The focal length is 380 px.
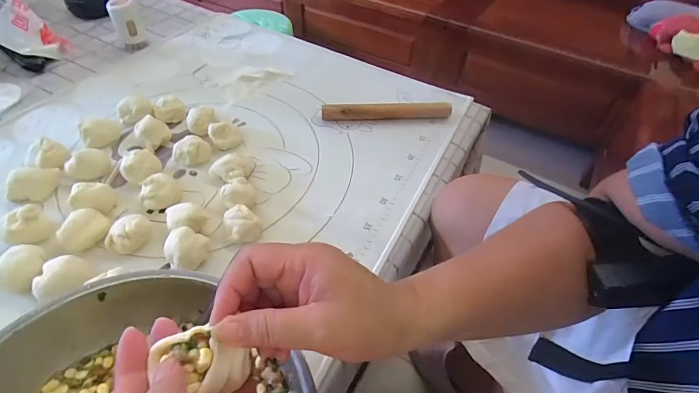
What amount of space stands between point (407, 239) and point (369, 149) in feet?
0.548

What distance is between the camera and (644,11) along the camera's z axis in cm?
122.0

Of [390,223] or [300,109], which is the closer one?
[390,223]

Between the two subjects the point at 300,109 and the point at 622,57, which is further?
the point at 622,57

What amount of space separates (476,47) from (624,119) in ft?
1.509

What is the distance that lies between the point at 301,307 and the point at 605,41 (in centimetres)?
163.3

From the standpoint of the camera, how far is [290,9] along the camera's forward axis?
137.2cm

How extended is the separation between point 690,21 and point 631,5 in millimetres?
354

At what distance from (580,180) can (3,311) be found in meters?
1.421

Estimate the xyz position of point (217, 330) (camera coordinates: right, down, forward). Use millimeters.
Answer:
(-73, 74, 209)

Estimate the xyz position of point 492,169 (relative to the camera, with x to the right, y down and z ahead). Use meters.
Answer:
(0.477, -0.091, 1.264)

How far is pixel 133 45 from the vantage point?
0.723 meters

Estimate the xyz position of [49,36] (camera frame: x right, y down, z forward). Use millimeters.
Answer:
(-548, -292, 691)

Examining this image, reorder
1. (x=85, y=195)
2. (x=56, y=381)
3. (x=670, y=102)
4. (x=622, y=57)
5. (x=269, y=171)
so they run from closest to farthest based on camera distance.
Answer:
(x=56, y=381) → (x=85, y=195) → (x=269, y=171) → (x=670, y=102) → (x=622, y=57)

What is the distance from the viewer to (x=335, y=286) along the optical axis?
0.215 metres

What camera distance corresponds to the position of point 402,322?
221 millimetres

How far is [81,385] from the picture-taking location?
0.309 m

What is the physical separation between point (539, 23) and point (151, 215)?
139.7cm

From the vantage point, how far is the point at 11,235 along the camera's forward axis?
0.405 metres

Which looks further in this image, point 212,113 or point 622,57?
point 622,57

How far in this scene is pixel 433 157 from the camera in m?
0.567

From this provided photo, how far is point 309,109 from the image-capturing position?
62.5 cm

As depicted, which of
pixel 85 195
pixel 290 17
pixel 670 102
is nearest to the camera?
pixel 85 195
